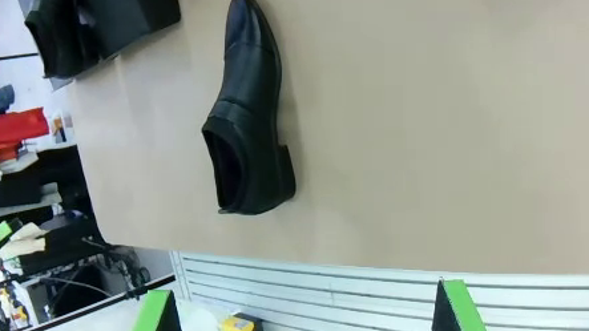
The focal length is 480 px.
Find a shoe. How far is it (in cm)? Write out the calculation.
Pixel: (253, 168)
Opposite edges: (230, 2), (255, 212)
Apparent span = √((255 - 230)² + (212 - 2)²) = 211 px
True span ≈ 26.6 cm
Distance = focal length · true span / apparent span = 480 · 26.6 / 211 = 60.5 cm
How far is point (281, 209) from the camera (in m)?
0.644
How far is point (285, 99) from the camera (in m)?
0.598
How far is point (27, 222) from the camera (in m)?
1.968
